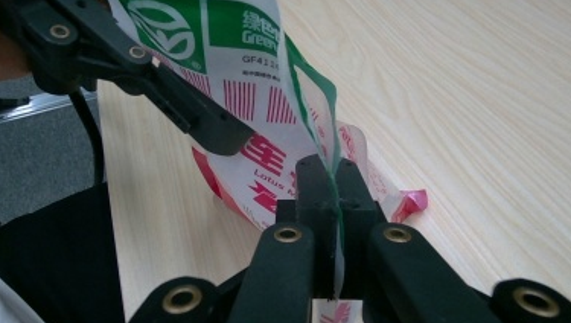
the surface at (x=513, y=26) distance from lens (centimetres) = 35.1
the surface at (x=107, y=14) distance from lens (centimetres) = 11.6
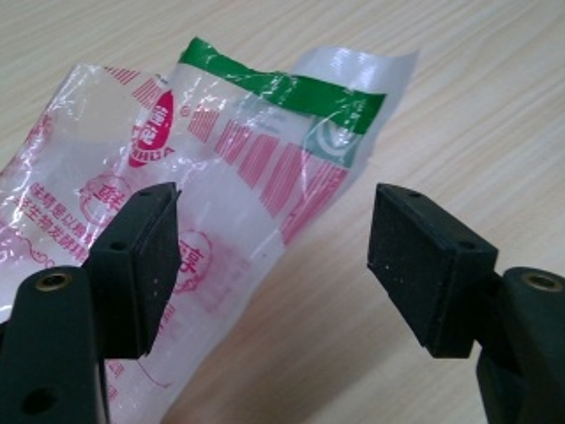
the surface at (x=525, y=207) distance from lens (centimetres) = 16.8
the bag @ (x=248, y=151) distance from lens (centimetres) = 11.9
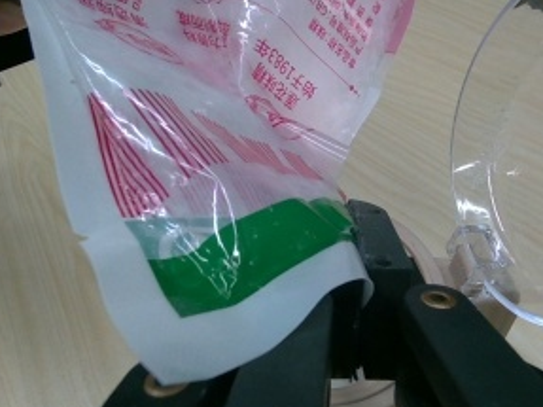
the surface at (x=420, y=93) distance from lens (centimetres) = 34.6
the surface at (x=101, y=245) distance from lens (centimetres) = 7.4
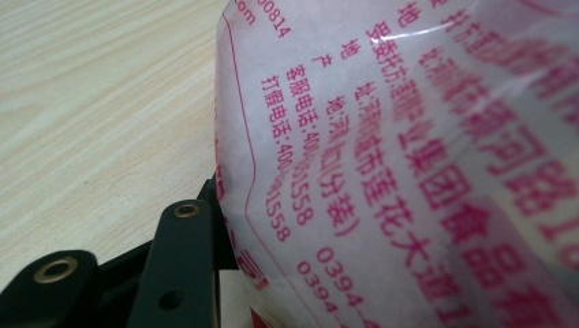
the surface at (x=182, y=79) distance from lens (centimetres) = 14.0
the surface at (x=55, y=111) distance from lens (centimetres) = 12.9
